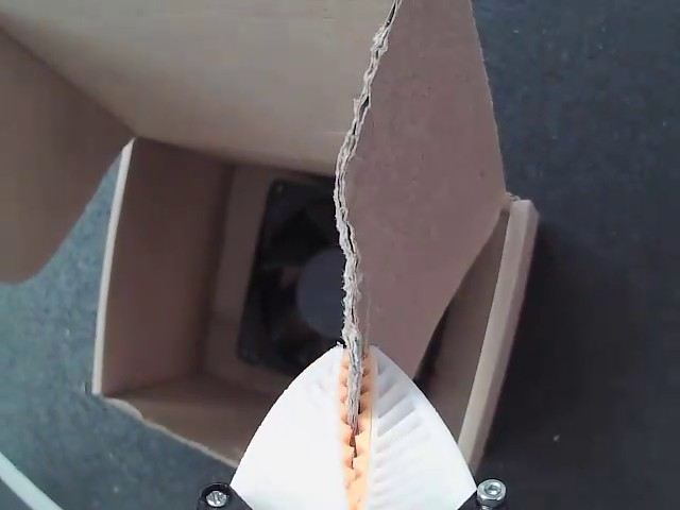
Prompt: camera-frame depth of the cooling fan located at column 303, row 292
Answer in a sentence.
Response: The cooling fan located at column 303, row 292 appears at a camera distance of 11.8 in.

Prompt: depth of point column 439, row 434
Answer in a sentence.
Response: Point column 439, row 434 appears at a camera distance of 4.5 in.

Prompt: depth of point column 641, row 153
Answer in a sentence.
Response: Point column 641, row 153 appears at a camera distance of 10.0 in.

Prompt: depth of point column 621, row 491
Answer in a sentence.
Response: Point column 621, row 491 appears at a camera distance of 9.8 in.

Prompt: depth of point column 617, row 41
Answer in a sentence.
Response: Point column 617, row 41 appears at a camera distance of 10.1 in.

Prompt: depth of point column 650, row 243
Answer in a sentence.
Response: Point column 650, row 243 appears at a camera distance of 9.9 in.

